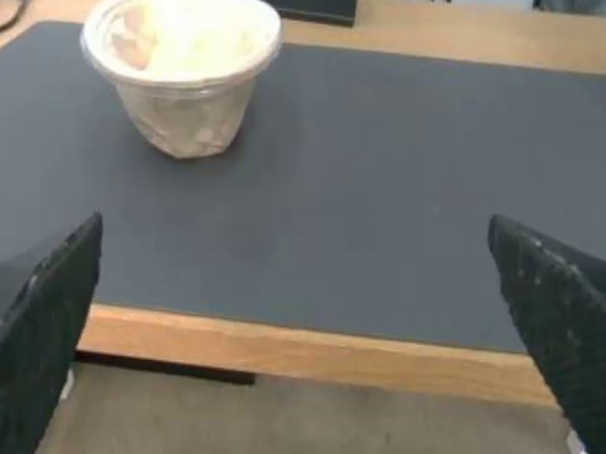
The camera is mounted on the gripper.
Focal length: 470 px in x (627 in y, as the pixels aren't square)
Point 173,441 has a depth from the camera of 1161 mm.
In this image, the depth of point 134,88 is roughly 279 mm.
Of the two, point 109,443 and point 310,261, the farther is point 109,443.
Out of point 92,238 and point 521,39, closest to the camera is point 92,238.
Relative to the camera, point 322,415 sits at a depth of 1277 mm.
